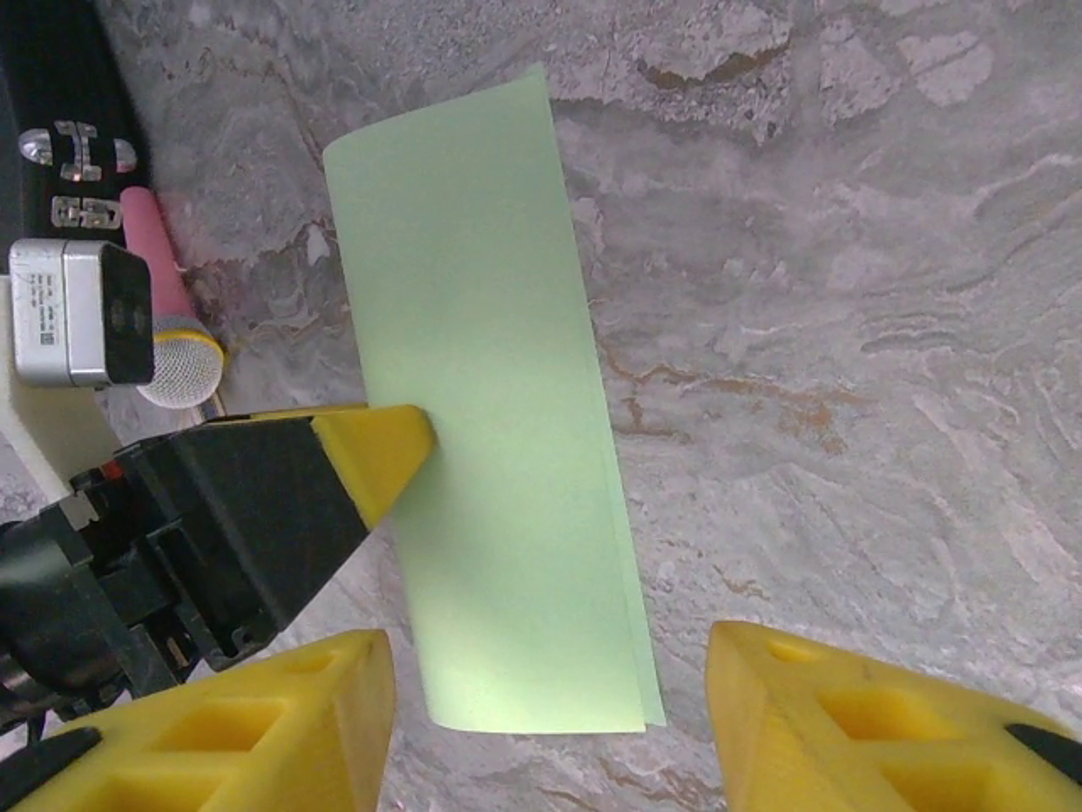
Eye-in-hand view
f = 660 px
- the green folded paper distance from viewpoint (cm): 21
